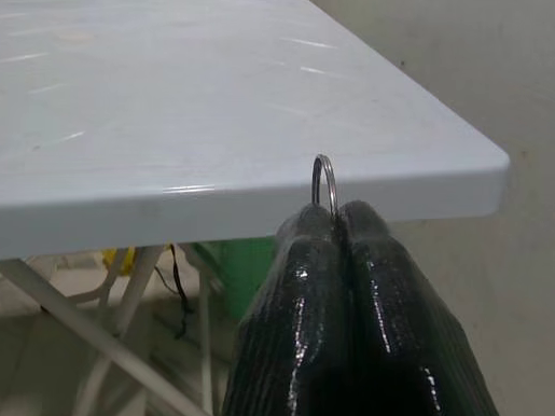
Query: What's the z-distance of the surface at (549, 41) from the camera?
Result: About 40.9cm from the camera.
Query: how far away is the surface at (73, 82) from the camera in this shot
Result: 43.5cm.
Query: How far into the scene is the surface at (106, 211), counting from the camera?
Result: Estimated at 27.3cm.
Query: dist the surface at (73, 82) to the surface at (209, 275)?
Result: They're about 62.8cm apart.
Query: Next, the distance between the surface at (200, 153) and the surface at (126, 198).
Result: The distance is about 6.5cm.
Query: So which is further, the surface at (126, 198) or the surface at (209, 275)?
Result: It would be the surface at (209, 275).
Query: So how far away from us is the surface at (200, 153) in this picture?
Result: It's about 31.3cm away.
